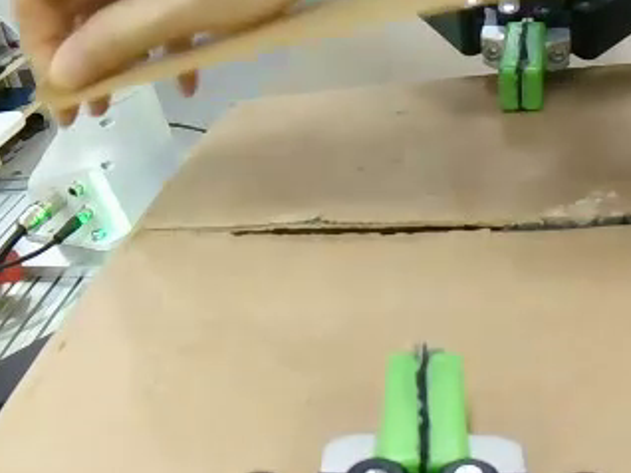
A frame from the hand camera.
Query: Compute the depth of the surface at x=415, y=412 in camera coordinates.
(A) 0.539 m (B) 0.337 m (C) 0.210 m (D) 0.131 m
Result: D
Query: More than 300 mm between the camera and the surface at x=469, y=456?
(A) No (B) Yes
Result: A
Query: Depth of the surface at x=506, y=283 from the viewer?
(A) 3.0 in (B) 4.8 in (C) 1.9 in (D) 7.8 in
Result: D
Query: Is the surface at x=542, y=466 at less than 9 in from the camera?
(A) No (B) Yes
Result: B
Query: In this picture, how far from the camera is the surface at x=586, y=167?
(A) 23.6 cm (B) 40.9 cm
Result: A
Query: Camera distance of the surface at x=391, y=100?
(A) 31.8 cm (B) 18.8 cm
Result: A
